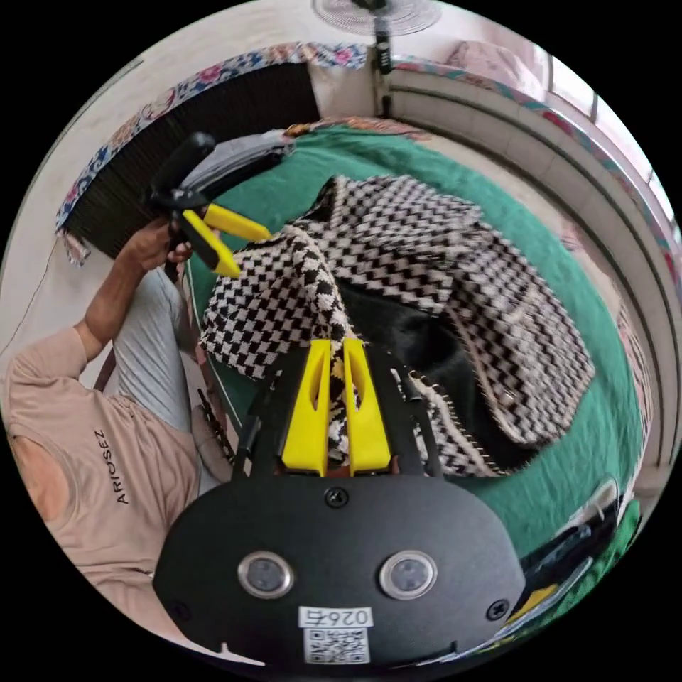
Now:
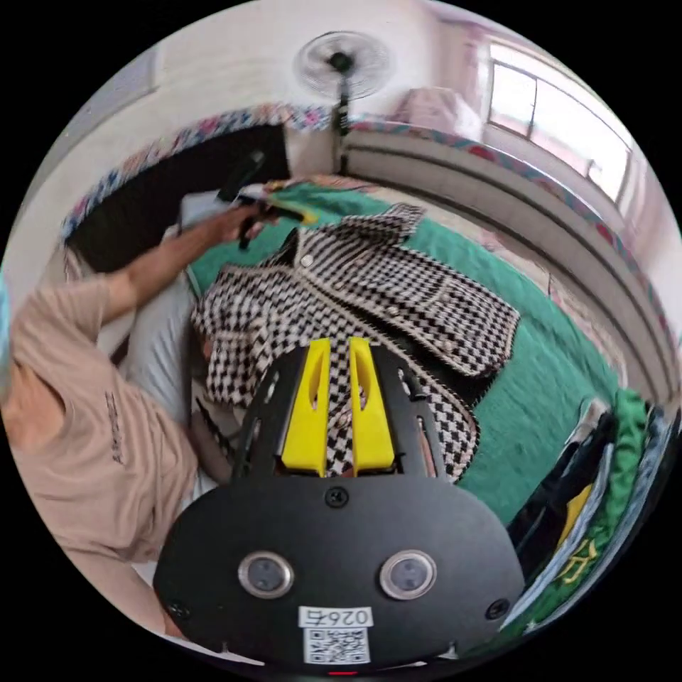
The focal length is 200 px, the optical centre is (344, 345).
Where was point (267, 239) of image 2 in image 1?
[288, 200]
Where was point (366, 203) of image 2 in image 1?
[416, 153]
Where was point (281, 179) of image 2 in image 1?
[307, 122]
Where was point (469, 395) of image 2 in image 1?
[510, 468]
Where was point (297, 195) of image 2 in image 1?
[326, 139]
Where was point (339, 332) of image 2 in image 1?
hidden
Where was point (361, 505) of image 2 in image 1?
on the gripper
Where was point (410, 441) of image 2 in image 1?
on the gripper
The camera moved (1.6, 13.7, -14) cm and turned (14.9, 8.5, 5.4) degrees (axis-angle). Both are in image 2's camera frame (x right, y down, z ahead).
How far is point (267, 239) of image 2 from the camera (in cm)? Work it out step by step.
Same point in image 1: (288, 200)
Lens distortion: too large to triangulate
Depth ≈ 68.0 cm
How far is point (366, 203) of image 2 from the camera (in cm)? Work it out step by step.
Same point in image 1: (416, 153)
Lens distortion: too large to triangulate
Depth ≈ 78.3 cm
